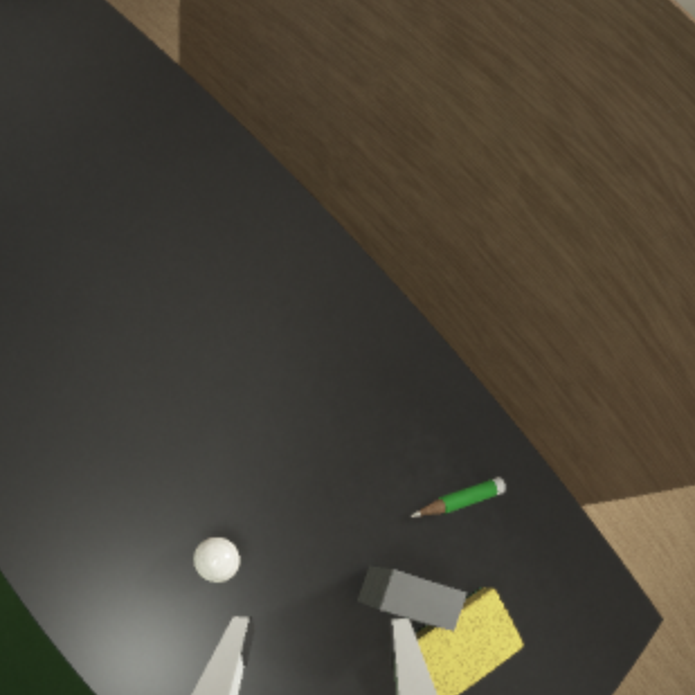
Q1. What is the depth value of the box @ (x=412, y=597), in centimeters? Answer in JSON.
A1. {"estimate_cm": 38.4}

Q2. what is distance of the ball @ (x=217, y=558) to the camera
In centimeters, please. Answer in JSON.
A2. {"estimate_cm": 38.8}

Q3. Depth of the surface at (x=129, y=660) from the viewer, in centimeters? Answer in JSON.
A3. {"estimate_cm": 36.9}

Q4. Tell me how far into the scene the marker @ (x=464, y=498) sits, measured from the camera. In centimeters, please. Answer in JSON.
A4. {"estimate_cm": 48.1}

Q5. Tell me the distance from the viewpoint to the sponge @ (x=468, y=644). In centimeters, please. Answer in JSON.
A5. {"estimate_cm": 41.8}

